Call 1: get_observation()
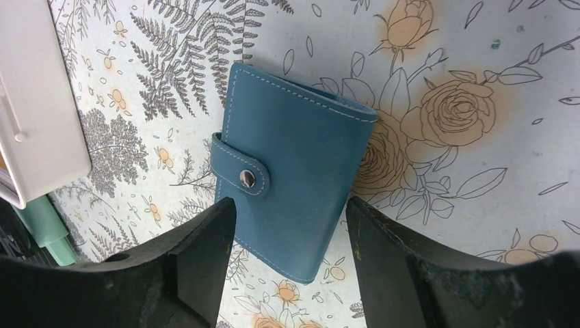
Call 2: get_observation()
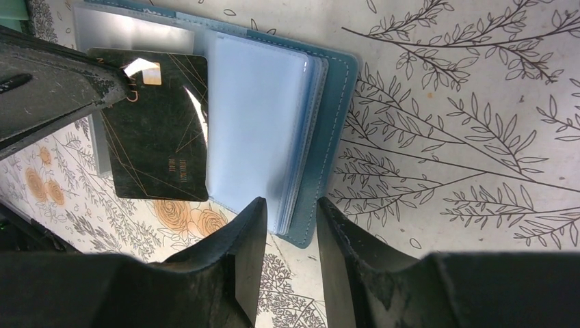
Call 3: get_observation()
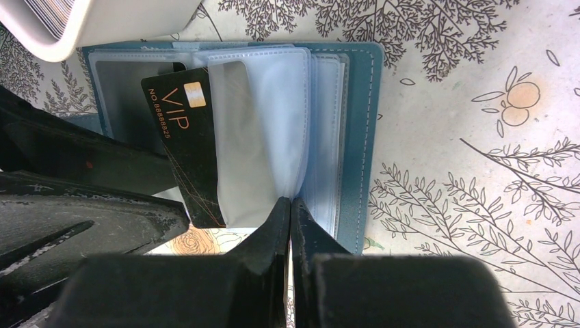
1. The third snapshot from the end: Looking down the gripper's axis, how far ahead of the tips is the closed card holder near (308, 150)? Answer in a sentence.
I'd say 0.9 cm.
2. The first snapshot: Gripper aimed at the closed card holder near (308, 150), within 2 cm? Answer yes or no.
no
